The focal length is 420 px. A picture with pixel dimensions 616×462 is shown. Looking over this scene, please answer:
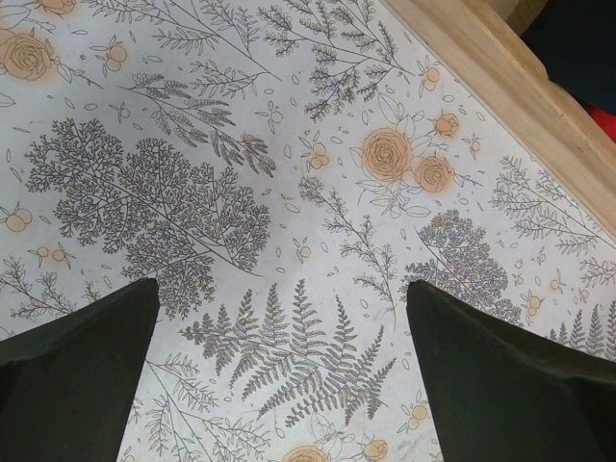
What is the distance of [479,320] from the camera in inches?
4.11

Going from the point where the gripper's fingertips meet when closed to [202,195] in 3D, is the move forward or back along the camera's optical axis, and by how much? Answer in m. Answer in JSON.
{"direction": "forward", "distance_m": 0.120}

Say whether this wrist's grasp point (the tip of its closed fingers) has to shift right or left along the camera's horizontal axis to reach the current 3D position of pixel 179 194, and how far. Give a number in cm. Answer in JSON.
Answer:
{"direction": "left", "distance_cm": 7.4}

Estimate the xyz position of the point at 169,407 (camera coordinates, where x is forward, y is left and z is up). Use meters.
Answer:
(0.266, 0.091, -0.116)

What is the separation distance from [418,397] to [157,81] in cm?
29.2

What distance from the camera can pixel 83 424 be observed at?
93 millimetres

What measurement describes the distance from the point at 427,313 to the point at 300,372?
18.4 cm

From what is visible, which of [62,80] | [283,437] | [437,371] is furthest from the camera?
[283,437]

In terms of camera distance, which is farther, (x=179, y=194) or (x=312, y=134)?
(x=312, y=134)

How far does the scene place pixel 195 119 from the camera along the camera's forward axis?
0.265m

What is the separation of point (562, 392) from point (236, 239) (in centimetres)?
22.8

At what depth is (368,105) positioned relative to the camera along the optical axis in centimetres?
29.9

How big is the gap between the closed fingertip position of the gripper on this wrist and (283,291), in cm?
13.9

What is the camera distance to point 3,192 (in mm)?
235

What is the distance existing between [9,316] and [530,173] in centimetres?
38.6

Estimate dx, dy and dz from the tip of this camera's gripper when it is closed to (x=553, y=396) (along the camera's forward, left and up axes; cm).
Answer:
(-8.0, -5.0, -0.6)

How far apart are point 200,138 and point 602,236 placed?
1.124ft

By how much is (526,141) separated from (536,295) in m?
0.125

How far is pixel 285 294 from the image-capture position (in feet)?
0.939

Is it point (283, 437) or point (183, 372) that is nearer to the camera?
point (183, 372)

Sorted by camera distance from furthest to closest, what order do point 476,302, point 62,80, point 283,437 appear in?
point 476,302, point 283,437, point 62,80

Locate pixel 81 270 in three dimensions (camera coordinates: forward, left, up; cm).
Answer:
(24.9, 14.0, -2.5)

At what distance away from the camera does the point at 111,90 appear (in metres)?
0.250

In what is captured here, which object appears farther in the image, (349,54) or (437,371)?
(349,54)

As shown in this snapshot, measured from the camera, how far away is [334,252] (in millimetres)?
296

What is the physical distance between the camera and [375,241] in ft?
0.998

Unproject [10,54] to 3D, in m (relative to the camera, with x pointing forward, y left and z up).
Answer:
(0.234, 0.175, 0.104)
